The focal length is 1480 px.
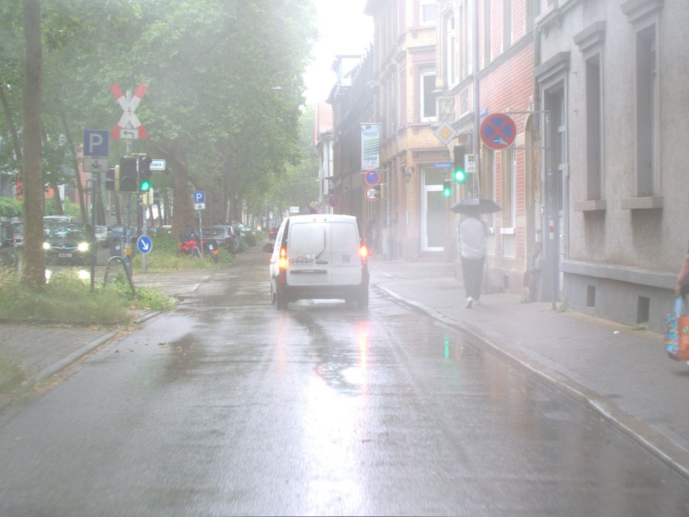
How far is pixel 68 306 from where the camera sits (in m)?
20.9

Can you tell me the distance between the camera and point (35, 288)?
21437 mm

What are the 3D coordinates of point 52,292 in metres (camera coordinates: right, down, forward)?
(-4.37, 0.50, 22.05)

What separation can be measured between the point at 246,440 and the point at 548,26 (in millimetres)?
16240

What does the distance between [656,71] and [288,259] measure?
10.6 metres

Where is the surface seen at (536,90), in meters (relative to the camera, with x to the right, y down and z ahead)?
(3.59, -3.12, 27.63)

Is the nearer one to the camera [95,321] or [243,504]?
[243,504]

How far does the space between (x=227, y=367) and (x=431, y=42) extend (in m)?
37.4

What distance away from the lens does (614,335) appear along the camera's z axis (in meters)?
18.1

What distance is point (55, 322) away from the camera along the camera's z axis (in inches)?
809

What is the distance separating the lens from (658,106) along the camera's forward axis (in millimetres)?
18645

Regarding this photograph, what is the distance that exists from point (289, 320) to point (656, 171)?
7.33m

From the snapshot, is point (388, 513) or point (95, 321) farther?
point (95, 321)

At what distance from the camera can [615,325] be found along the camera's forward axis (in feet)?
64.2

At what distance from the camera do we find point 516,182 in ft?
99.3

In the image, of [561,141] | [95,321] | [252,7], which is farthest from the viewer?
[252,7]

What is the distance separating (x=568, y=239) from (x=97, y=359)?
10802 mm

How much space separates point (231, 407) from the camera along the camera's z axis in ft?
40.2

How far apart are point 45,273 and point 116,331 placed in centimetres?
249

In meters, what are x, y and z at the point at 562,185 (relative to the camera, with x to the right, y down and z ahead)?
(3.74, -1.24, 25.37)

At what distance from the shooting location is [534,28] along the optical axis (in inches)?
1087

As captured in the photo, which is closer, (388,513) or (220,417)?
(388,513)

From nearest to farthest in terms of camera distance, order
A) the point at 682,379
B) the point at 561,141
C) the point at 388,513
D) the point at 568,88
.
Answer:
the point at 388,513 → the point at 682,379 → the point at 561,141 → the point at 568,88
